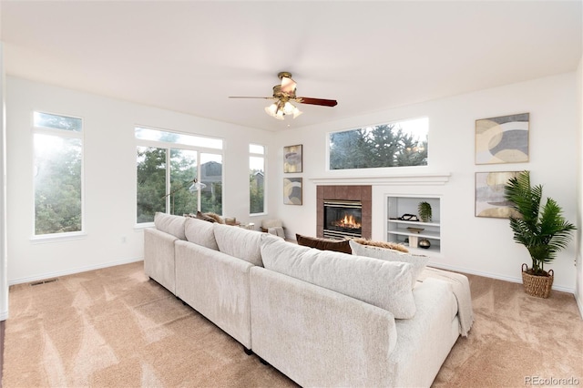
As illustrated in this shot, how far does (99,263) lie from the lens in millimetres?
4227

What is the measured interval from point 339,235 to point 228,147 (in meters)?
3.04

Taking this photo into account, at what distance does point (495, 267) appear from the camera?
3.85 m

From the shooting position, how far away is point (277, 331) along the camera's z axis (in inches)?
69.9

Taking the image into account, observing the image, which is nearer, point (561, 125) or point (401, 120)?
point (561, 125)

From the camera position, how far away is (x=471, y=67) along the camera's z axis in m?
3.19

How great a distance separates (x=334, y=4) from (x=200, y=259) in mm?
2415

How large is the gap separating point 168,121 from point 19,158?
211cm

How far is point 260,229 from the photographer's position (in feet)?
21.4

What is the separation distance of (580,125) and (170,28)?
436cm

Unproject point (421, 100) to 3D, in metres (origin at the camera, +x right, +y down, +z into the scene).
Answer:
(2.09, -1.50, 4.38)

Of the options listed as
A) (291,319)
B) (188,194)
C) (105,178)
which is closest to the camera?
(291,319)

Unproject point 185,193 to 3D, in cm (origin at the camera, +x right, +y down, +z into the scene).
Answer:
(-206, -1, 529)

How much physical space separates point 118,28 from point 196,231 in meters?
2.00

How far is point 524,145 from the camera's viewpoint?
3.60m

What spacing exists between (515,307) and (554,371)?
3.69 ft

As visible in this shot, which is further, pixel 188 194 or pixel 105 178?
pixel 188 194

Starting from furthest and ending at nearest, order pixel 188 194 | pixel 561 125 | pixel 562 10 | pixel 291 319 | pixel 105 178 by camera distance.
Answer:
1. pixel 188 194
2. pixel 105 178
3. pixel 561 125
4. pixel 562 10
5. pixel 291 319

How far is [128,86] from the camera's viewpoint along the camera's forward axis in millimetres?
3836

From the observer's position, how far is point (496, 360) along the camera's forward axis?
79.4 inches

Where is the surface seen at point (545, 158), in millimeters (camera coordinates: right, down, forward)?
(3251, -461, 3488)

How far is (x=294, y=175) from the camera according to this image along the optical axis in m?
6.51
